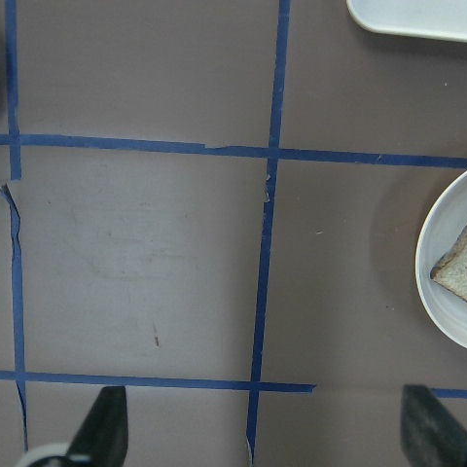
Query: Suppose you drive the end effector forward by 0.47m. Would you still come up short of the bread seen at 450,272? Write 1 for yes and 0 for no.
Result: 0
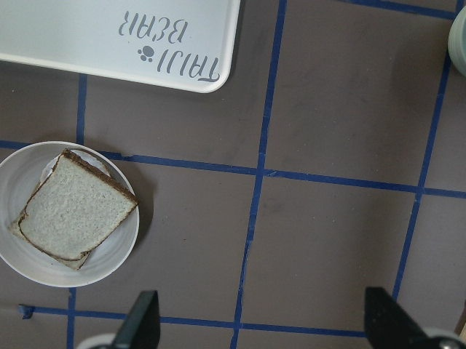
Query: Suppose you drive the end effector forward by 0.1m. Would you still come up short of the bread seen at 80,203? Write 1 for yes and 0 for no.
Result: 1
